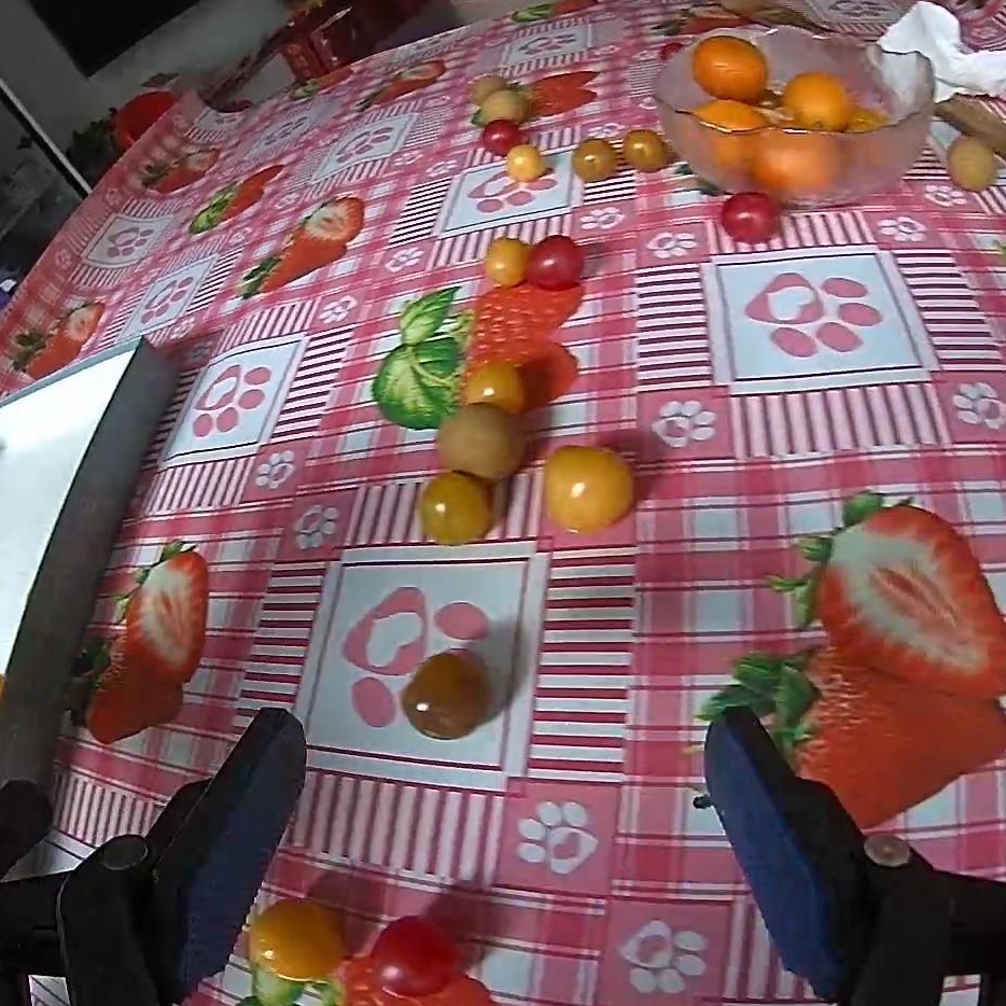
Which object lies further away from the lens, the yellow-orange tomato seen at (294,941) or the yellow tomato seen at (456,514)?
The yellow tomato

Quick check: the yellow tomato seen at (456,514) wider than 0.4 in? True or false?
True

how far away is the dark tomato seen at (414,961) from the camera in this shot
131 mm

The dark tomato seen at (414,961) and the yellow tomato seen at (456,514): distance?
122 mm

